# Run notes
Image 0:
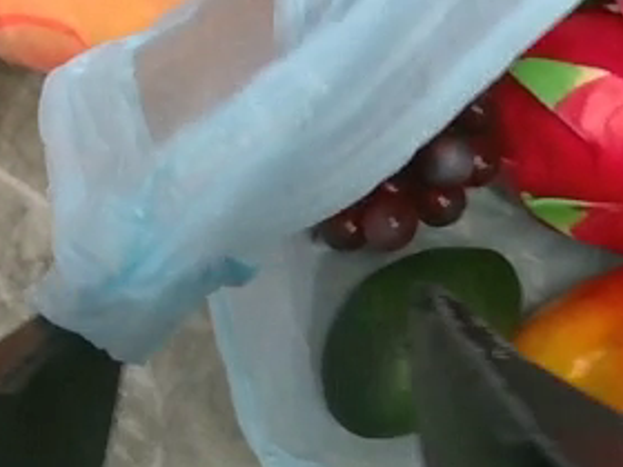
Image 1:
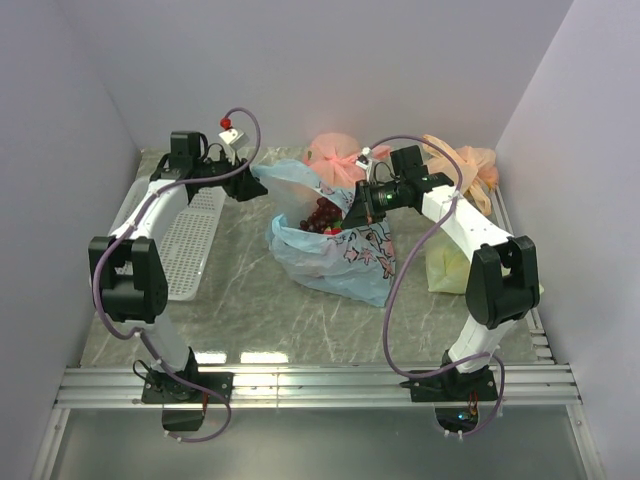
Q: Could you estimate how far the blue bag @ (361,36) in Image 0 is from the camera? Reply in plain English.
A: It's 12 cm away.
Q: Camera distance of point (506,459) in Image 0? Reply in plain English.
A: I'd say 8 cm.
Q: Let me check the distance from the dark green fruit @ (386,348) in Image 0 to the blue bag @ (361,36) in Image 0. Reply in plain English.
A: Around 20 cm.
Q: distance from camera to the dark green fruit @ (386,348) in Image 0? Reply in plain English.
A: Depth: 31 cm.
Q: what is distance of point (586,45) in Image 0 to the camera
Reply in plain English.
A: 32 cm or so.
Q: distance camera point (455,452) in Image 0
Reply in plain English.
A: Estimated at 11 cm.
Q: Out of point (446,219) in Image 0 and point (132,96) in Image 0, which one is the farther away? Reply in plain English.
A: That would be point (446,219) in Image 0.
